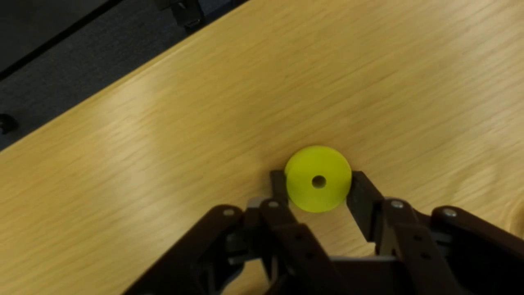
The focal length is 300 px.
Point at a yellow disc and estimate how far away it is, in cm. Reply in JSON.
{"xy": [317, 171], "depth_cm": 15.7}
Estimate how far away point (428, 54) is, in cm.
15.8
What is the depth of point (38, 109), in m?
1.00
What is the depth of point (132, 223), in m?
0.18
